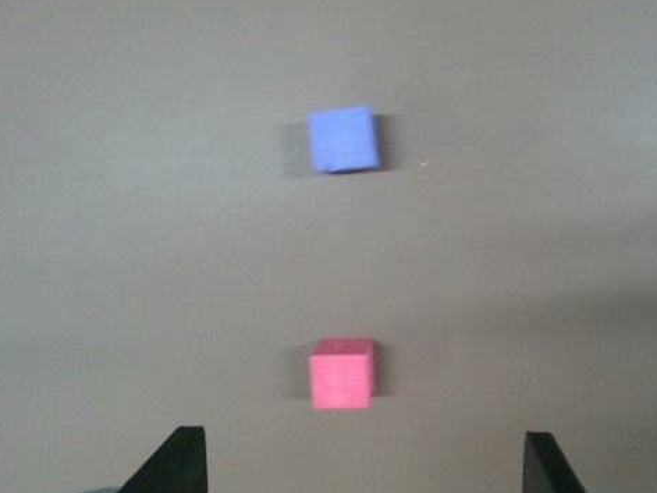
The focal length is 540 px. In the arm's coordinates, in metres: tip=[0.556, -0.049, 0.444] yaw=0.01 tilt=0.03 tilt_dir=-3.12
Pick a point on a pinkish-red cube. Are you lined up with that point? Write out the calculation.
Pinkish-red cube: pixel (341, 375)
Going straight down, the gripper lands at: (404, 278)
Gap right in the image ≈ -0.067 m
Gap up in the image ≈ -0.095 m
Image right, in the arm's axes = (cos(yaw), sin(yaw)) = (cos(0.01), sin(0.01)) = (1.000, 0.010)
Image up, in the arm's axes = (-sin(yaw), cos(yaw)) = (-0.010, 1.000)
Move = gap right × image right + gap up × image up = -0.067 × (1.000, 0.010) + (-0.095) × (-0.010, 1.000) = (-0.066, -0.096) m
New position = tip + move = (0.556, -0.049) + (-0.066, -0.096) = (0.490, -0.145) m
Length of the move = √((-0.066)² + (-0.096)²) = 0.116 m
Lined up (within 0.02 m)? 0.116 ≥ 0.02, so no
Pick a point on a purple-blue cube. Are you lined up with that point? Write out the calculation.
Purple-blue cube: pixel (341, 139)
Going straight down, the gripper lands at: (404, 278)
Gap right in the image ≈ -0.058 m
Gap up in the image ≈ 0.147 m
Image right, in the arm's axes = (cos(yaw), sin(yaw)) = (cos(0.01), sin(0.01)) = (1.000, 0.010)
Image up, in the arm's axes = (-sin(yaw), cos(yaw)) = (-0.010, 1.000)
Move = gap right × image right + gap up × image up = -0.058 × (1.000, 0.010) + 0.147 × (-0.010, 1.000) = (-0.059, 0.146) m
New position = tip + move = (0.556, -0.049) + (-0.059, 0.146) = (0.497, 0.097) m
Length of the move = √((-0.059)² + 0.146²) = 0.157 m
Lined up (within 0.02 m)? 0.157 ≥ 0.02, so no
